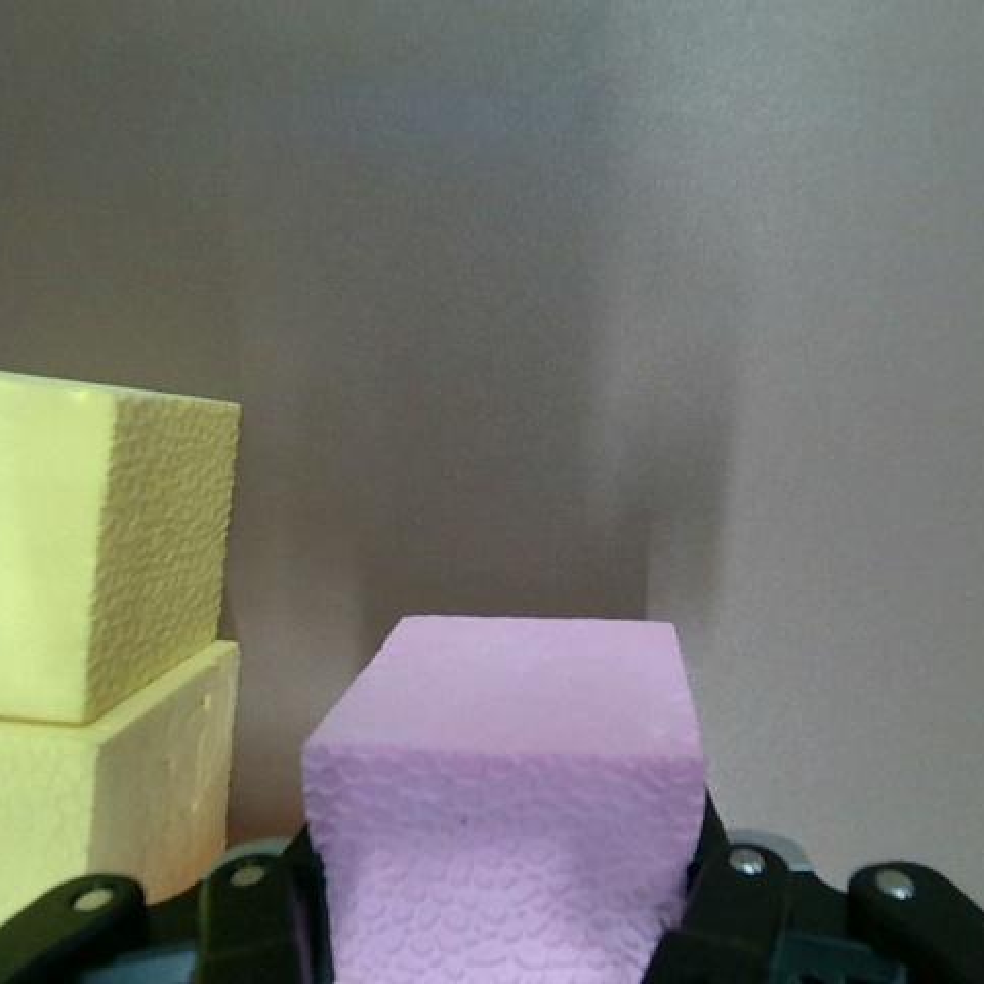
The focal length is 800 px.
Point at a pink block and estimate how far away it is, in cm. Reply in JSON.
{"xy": [505, 769], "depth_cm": 11.2}
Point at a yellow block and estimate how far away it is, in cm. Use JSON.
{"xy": [72, 501], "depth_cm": 13.3}
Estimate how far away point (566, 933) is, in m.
0.117
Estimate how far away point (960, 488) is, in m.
0.202
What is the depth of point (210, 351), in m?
0.194
